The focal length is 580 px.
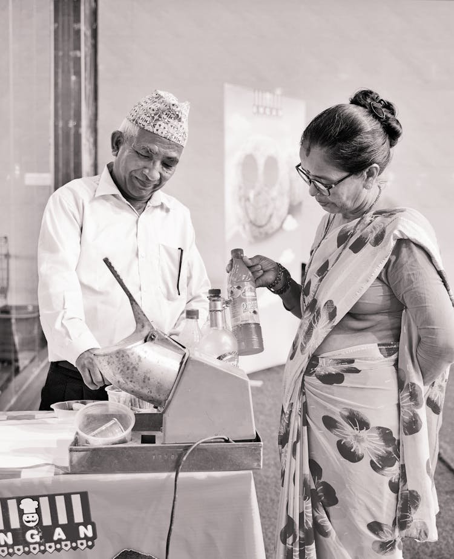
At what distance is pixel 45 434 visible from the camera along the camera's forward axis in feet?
4.39

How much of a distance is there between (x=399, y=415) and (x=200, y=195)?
155 inches

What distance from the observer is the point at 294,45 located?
203 inches

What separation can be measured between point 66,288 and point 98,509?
0.65m

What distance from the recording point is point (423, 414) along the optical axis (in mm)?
1398

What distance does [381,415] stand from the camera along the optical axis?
1.40m

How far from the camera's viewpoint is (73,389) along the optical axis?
5.89 ft

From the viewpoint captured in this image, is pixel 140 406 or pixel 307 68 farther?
pixel 307 68

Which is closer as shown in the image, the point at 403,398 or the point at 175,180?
the point at 403,398

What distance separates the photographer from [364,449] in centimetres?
141

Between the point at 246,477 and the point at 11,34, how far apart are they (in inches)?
87.8

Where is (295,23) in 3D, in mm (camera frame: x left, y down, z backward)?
(-610, -2277, -5145)

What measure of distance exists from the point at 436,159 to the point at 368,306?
4479mm

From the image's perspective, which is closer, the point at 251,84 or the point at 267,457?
the point at 267,457

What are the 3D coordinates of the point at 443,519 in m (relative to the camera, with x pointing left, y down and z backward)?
(-0.96, 1.07, -2.58)

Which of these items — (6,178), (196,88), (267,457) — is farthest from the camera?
(196,88)

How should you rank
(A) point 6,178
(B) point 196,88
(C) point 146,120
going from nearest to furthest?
(C) point 146,120
(A) point 6,178
(B) point 196,88

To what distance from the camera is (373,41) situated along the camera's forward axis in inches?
206

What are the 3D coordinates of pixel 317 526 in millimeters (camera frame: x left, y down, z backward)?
(-227, 619, -1450)

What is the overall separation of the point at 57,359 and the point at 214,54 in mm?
3954

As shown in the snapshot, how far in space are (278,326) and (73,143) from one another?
2239 mm

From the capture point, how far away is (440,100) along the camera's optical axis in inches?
210

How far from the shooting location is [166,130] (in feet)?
5.67
